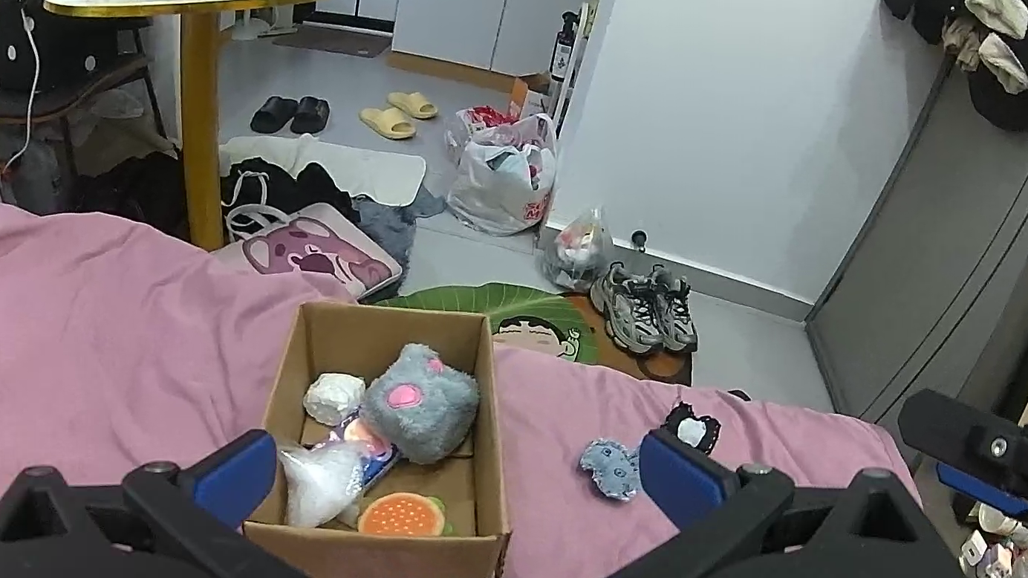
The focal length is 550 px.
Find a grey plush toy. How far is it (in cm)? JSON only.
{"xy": [420, 405], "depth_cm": 36.7}
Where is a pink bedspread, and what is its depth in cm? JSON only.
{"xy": [93, 348], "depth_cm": 43.7}
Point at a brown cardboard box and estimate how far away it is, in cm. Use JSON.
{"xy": [333, 338], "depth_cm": 44.3}
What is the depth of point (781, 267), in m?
1.421
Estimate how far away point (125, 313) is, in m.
0.474
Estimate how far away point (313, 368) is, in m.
0.460
